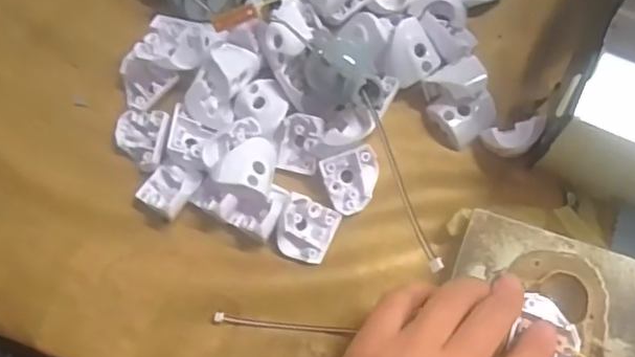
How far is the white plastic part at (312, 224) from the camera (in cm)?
31.9
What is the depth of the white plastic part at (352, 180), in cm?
32.8
